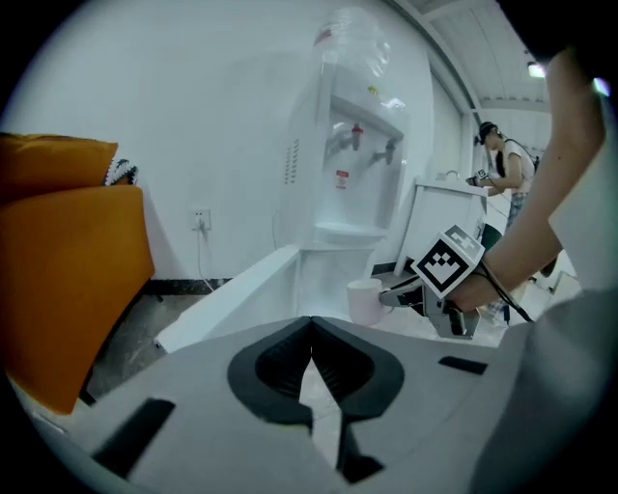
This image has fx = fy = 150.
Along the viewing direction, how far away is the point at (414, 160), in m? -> 0.843 meters
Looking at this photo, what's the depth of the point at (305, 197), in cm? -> 29.5 centimeters
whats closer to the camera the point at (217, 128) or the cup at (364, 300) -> the cup at (364, 300)
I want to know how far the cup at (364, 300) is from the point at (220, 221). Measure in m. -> 0.600 meters
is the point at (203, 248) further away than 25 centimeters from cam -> yes
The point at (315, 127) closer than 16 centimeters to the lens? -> no
